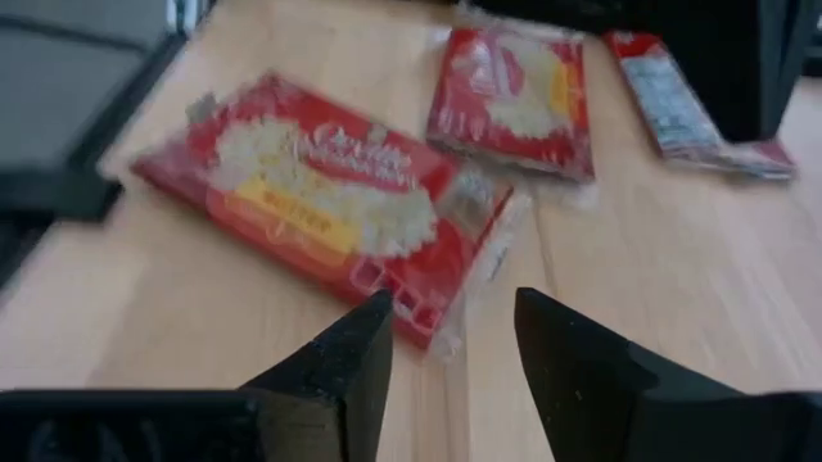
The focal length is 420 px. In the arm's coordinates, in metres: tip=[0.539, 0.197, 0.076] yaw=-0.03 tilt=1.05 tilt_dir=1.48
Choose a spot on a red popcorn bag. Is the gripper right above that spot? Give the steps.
Red popcorn bag: at (509, 111)
Spot straight below the gripper: (423, 393)
Error right in the image ≈ 0.054 m
Error up in the image ≈ 0.171 m
Image right, in the arm's axes = (cos(yaw), sin(yaw)) = (cos(-0.03), sin(-0.03)) = (1.000, -0.030)
Image up, in the arm's axes = (-sin(yaw), cos(yaw)) = (0.030, 1.000)
Move = error right * image right + error up * image up = 0.054 * (1.000, -0.030) + 0.171 * (0.030, 1.000) = (0.059, 0.169) m
Target = tip + move = (0.539, 0.197) + (0.059, 0.169) = (0.598, 0.366) m
Distance to move = sqrt(0.059^2 + 0.169^2) = 0.179 m
Lined up (within 0.02 m)? 0.179 >= 0.02, so no
